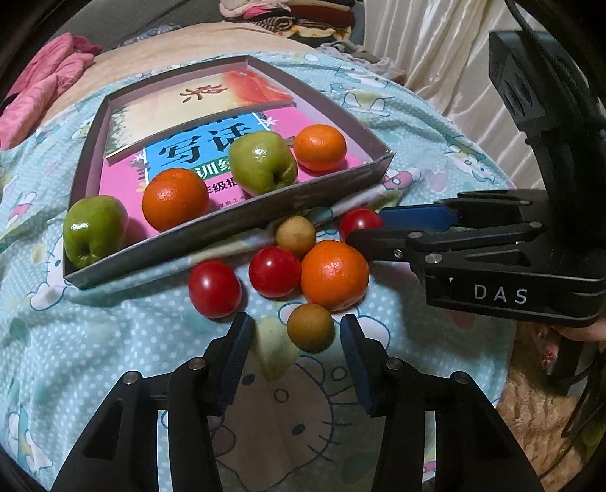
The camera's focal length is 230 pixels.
depth order the point at (345,112) vs the point at (464,315) - farther: The point at (345,112)
distance from camera to the brown fruit seen at (311,327): 113 mm
farther of the tray seen at (227,235) and the point at (365,397): The tray seen at (227,235)
point-to-point distance the point at (375,224)–the brown fruit seen at (311,327): 73 mm
d(the point at (401,289), the tray seen at (227,235)): 113 mm
